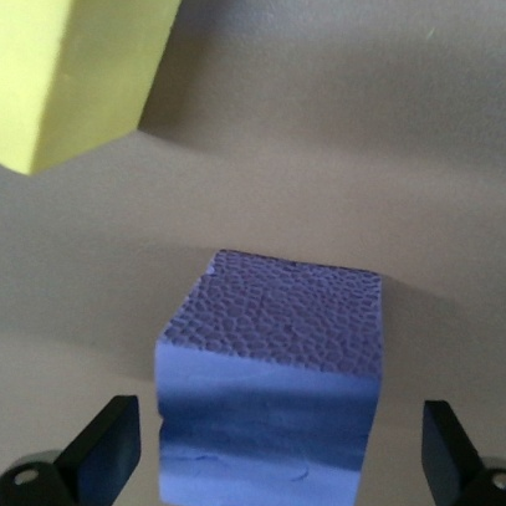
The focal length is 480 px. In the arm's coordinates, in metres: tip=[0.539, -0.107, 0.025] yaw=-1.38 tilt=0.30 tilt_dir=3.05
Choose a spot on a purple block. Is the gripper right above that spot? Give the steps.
Purple block: at (271, 368)
Where the gripper would land: (282, 424)
Offset right in the image ~ 0.003 m
Offset up in the image ~ 0.040 m
Image right, in the arm's axes = (cos(yaw), sin(yaw)) = (cos(-1.38), sin(-1.38)) = (0.190, -0.982)
Image up, in the arm's axes = (-sin(yaw), cos(yaw)) = (0.982, 0.190)
Move = offset right * image right + offset up * image up = 0.003 * (0.190, -0.982) + 0.040 * (0.982, 0.190) = (0.040, 0.005) m
Goal = tip + move = (0.539, -0.107) + (0.040, 0.005) = (0.579, -0.102) m
Distance to move = sqrt(0.040**2 + 0.005**2) = 0.040 m
Lined up (within 0.02 m)? 0.040 >= 0.02, so no
